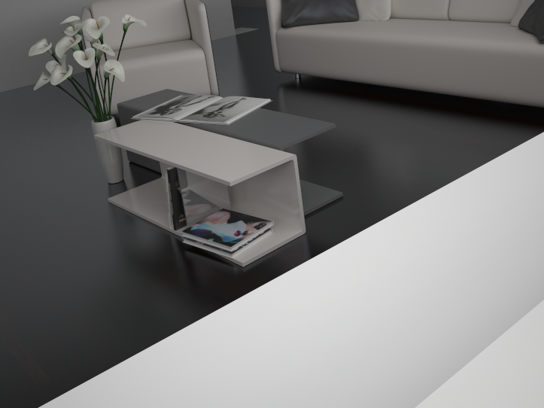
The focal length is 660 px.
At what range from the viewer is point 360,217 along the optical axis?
2.53m

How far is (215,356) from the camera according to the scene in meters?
0.42

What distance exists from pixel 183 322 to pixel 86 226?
36.5 inches

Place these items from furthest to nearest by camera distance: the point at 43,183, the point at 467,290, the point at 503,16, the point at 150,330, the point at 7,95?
the point at 7,95 > the point at 503,16 > the point at 43,183 > the point at 150,330 > the point at 467,290

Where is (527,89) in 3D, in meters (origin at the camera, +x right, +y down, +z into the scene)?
(1.29, -0.57, 3.23)

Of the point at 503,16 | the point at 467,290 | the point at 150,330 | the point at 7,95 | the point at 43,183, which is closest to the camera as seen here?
the point at 467,290

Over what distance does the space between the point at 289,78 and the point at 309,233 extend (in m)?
2.46

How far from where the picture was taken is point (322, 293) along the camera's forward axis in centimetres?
47

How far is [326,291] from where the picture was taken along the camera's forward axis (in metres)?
0.47

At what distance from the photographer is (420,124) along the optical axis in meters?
3.42

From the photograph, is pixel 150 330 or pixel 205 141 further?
pixel 205 141

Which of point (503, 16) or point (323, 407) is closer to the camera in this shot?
point (323, 407)

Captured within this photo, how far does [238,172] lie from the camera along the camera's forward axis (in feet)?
7.40

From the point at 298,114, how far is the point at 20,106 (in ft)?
7.48

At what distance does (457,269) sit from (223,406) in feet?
0.63

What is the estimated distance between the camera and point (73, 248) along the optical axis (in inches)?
104

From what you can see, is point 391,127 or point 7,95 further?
point 7,95

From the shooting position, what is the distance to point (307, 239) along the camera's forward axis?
243cm

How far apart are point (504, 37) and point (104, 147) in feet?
6.92

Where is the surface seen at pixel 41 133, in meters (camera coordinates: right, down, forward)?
(-1.43, -0.44, 4.19)

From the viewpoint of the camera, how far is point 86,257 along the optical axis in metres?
2.54

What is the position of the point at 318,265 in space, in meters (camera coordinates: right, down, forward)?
(0.04, 0.05, 0.50)

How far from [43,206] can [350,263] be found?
2785mm
